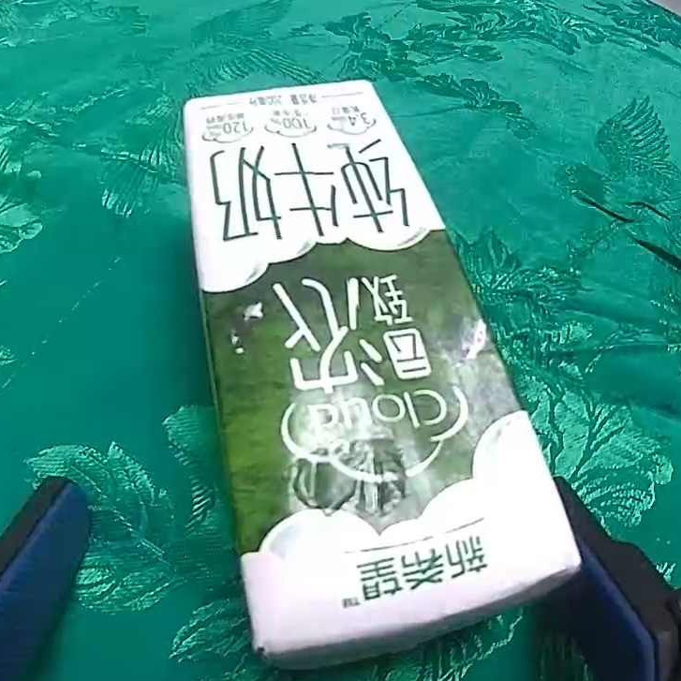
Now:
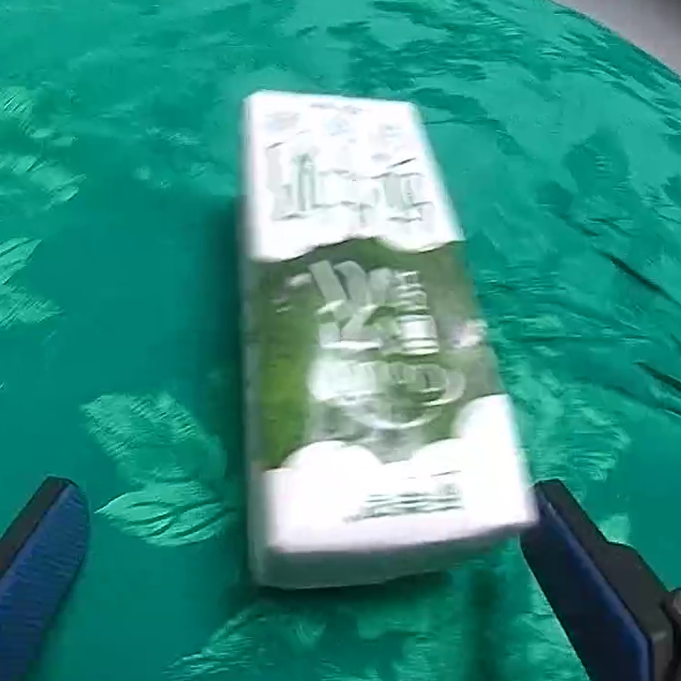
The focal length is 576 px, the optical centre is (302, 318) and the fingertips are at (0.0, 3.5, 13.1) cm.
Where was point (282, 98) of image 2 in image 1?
[227, 98]
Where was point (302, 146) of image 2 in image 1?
[249, 148]
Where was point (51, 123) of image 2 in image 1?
[24, 158]
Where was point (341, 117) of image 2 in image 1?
[293, 108]
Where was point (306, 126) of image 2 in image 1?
[253, 125]
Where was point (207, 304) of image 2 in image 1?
[172, 335]
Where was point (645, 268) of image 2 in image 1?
out of view
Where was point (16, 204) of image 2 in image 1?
out of view
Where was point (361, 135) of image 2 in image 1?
[317, 124]
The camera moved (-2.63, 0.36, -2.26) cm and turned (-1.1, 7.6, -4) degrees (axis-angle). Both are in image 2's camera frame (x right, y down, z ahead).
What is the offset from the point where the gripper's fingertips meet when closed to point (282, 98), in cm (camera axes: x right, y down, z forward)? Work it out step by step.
Same point in image 1: (227, 98)
Lens distortion: small
Without the rotation = (227, 98) rotated by (1.1, -7.6, 4) degrees = (163, 72)
Parallax in x = 163 - 282 = -119 px
Pixels from centre = 163 - 302 = -139 px
Depth = (focal length × move right - pixels from centre × move ahead) / parallax = (576 × (-2.63) - (-139) × (-2.26)) / (-119) = (-1514.88 - 314.14) / (-119) = -1829.02 / (-119) = 15.4 cm
Right of the camera ≈ -0.6 cm
Down from the camera ≈ -6.2 cm
From the fingertips = (right, down, depth) - fingertips = (-0.6, -6.2, 15.4) - (0.0, 3.5, 13.1) = (-0.6, -9.7, 2.3) cm
Would the fingertips close on that exact spot? no
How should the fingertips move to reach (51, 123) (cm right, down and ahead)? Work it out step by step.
Same point in image 1: (24, 158)
Lens distortion: large, but it has little effect on this depth
Without the rotation = (24, 158) rotated by (1.1, -7.6, 4) degrees = (-66, 110)
Parallax in x = -66 - 51 = -117 px
Pixels from centre = -66 - 302 = -368 px
Depth = (focal length × move right - pixels from centre × move ahead) / parallax = (576 × (-2.63) - (-368) × (-2.26)) / (-117) = (-1514.88 - 831.68) / (-117) = -2346.56 / (-117) = 20.1 cm
Right of the camera ≈ -9.8 cm
Down from the camera ≈ -7.6 cm
From the fingertips = (right, down, depth) - fingertips = (-9.8, -7.6, 20.1) - (0.0, 3.5, 13.1) = (-9.8, -11.1, 7.0) cm
Would the fingertips close on that exact spot? no
